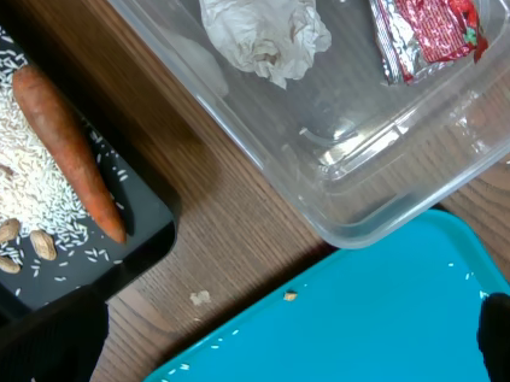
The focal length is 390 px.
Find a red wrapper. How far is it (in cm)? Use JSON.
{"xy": [426, 6], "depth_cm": 21.8}
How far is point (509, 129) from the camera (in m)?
0.173
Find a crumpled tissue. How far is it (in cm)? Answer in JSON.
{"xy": [258, 12], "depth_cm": 21.2}
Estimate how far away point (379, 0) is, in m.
0.223
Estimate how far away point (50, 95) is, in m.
0.233
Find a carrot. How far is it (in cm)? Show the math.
Pixel: (70, 151)
Edges: (20, 70), (123, 225)
Size in the image = √((123 - 20)² + (225 - 70)²) = 186 px
Physical size ≈ 11.6 cm
Depth = focal length × physical size / size in the image = 390 × 11.6 / 186 = 24.3 cm
